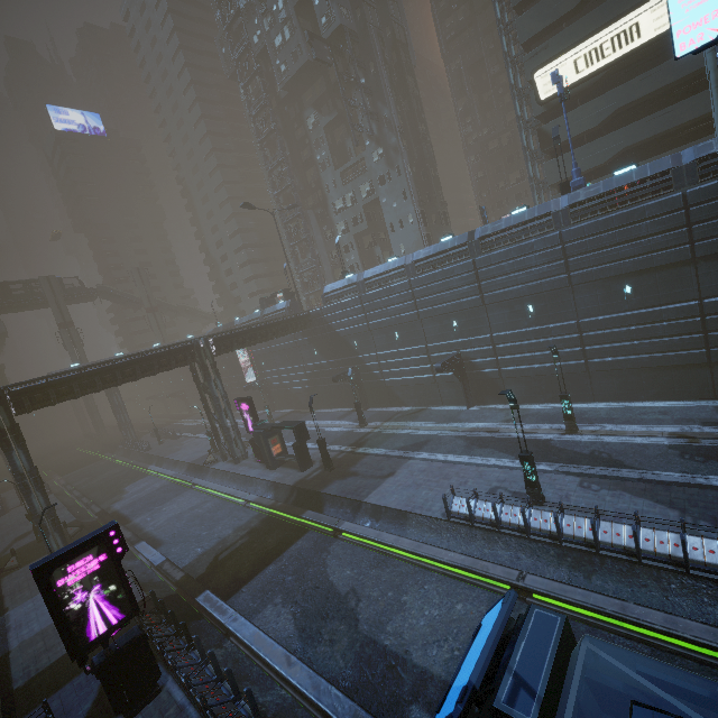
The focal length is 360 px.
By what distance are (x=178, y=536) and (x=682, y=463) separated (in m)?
29.7

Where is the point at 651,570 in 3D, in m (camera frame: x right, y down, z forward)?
(9.66, 6.99, 11.87)

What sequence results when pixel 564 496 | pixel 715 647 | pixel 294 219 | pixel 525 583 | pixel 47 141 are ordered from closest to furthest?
1. pixel 715 647
2. pixel 525 583
3. pixel 564 496
4. pixel 294 219
5. pixel 47 141

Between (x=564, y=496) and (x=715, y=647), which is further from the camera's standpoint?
(x=564, y=496)

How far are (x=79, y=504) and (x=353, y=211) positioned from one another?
158 ft

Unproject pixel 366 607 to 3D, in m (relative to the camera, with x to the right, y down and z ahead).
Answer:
(0.30, 10.23, 14.78)

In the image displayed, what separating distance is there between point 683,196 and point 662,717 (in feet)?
78.4

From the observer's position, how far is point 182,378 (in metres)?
71.1

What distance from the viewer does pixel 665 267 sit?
20.6 meters

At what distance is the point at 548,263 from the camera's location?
24.3m

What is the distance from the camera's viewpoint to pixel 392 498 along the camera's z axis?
66.4ft

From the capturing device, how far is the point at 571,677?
19.7 feet

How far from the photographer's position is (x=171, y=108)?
236ft

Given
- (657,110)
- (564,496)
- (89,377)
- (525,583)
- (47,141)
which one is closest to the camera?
(525,583)

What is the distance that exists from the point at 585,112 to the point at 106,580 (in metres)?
42.5

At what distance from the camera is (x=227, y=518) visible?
84.6 feet

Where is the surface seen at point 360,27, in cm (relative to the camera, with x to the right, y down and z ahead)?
(20, -3916, 4241)

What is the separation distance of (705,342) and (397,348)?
70.7 ft

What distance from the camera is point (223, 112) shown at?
227 ft

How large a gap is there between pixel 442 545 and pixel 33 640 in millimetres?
19833

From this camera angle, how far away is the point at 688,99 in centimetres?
2584

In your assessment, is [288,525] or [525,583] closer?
[525,583]

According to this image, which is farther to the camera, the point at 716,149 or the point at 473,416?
the point at 473,416
